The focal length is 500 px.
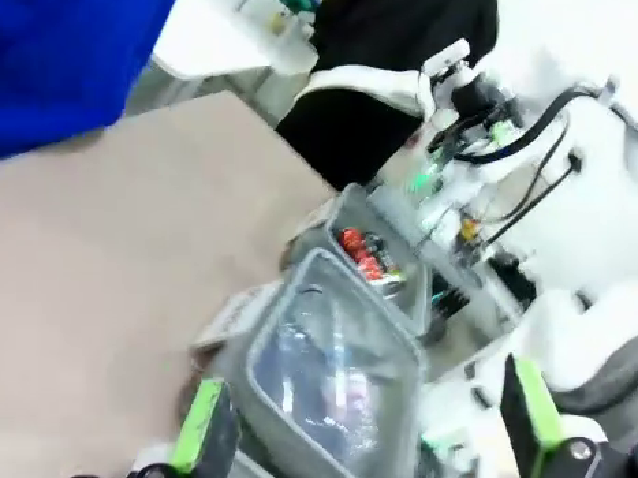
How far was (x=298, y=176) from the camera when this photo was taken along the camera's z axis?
3.234 feet

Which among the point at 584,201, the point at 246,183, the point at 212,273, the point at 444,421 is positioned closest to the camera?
the point at 212,273

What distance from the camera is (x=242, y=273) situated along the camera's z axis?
2.109 ft

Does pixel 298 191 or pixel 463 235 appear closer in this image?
pixel 298 191

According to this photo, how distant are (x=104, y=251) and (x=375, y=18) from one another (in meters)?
0.81

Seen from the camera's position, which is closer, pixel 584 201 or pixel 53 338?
pixel 53 338

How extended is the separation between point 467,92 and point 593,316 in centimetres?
44.7

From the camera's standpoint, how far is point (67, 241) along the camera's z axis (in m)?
0.46

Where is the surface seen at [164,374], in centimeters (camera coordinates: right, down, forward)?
(-14.6, 13.0, 44.4)

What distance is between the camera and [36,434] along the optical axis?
30.8 centimetres

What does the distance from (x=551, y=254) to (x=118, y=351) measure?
312.7 cm

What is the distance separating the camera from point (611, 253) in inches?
114.02

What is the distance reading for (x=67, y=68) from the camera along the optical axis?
44.6 centimetres

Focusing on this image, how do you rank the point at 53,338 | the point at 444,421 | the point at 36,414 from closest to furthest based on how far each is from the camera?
the point at 36,414 → the point at 53,338 → the point at 444,421

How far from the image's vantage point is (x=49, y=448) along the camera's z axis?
31.0 cm

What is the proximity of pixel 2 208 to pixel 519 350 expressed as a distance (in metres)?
0.88

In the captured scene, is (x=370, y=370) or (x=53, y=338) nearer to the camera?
(x=53, y=338)

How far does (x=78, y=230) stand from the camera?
1.558 feet

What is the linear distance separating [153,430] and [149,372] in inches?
2.41

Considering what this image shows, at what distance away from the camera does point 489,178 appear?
1880 millimetres

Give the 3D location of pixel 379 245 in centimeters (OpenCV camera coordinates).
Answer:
(11.4, 1.1, 93.3)

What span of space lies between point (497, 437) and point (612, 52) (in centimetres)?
257.6

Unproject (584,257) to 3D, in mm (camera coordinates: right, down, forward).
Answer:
(1762, 114, 2968)
